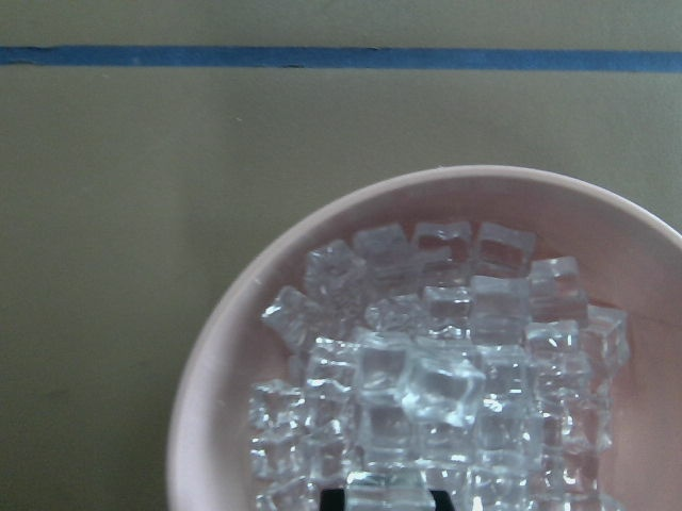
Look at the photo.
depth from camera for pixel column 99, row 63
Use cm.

about 24.6 cm

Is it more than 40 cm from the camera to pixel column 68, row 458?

no

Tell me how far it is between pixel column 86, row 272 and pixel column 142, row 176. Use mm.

about 57 mm

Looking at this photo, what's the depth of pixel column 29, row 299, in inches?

about 10.0 in

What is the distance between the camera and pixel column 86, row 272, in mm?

about 254 mm

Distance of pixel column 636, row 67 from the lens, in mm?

about 247 mm

